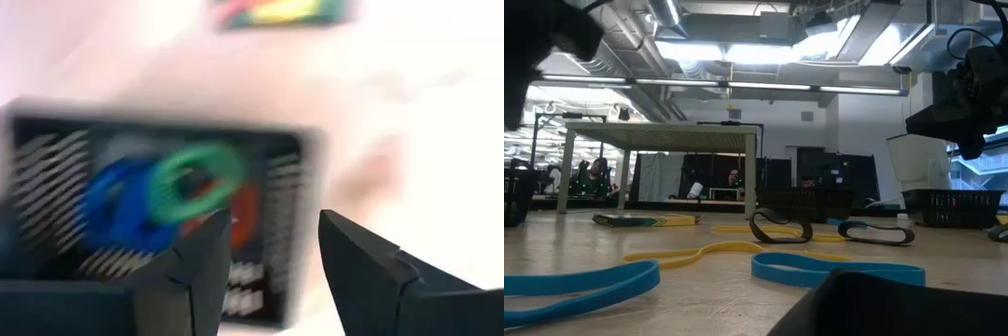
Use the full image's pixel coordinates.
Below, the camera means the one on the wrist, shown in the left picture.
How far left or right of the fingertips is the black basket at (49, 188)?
Left 136 mm
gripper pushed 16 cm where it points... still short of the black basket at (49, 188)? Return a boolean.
False
